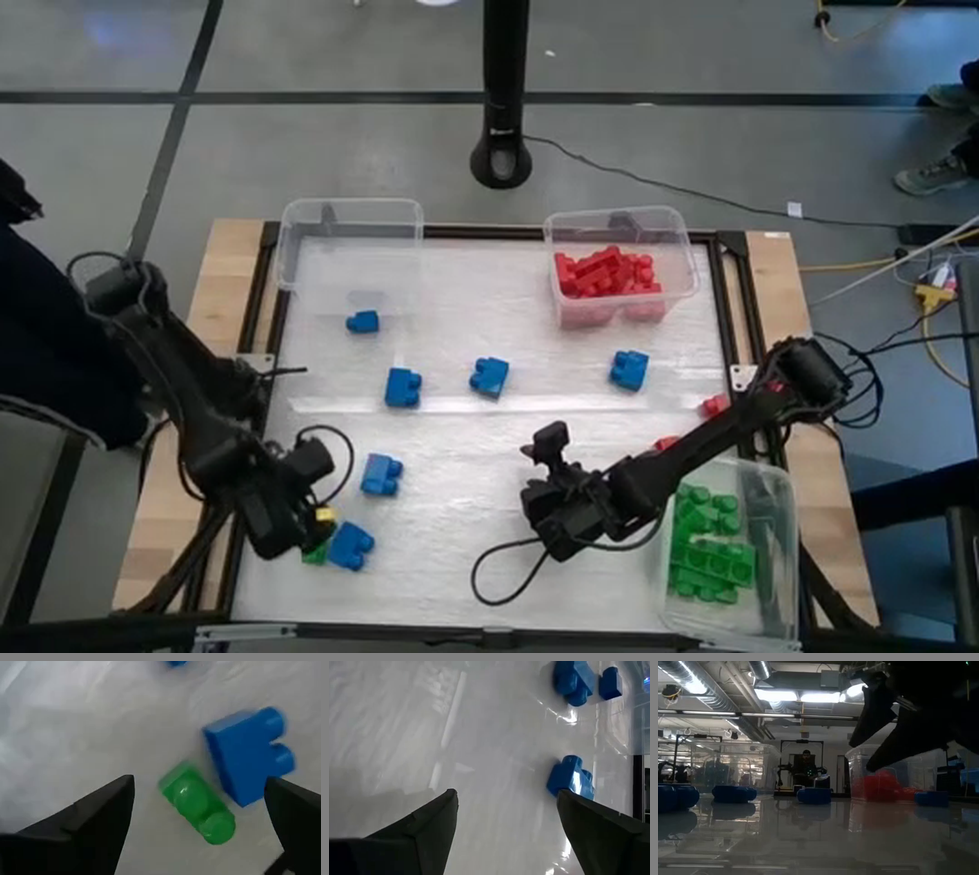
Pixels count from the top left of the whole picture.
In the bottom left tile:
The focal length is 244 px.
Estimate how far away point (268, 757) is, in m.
0.18
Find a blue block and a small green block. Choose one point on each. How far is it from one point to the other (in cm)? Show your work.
Blue block: at (248, 757), depth ≈ 18.1 cm
Small green block: at (195, 803), depth ≈ 18.0 cm
Difference across the image ≈ 5.3 cm
Depth difference = 18.1 - 18.0 = 0.1 cm
Total distance = √(difference across the image² + depth difference²) = √(5.3² + 0.1²) = 5.3 cm
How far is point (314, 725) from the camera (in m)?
0.23
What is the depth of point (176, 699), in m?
0.19
